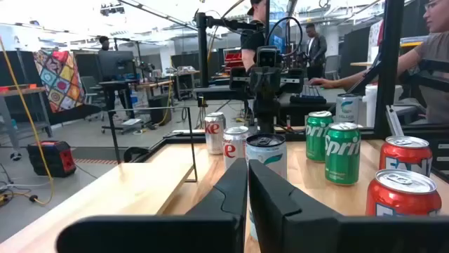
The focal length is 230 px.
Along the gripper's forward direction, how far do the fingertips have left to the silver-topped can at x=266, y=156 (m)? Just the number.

0.164

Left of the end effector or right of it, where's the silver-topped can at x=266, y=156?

right

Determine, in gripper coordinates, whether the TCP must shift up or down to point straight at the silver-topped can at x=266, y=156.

down

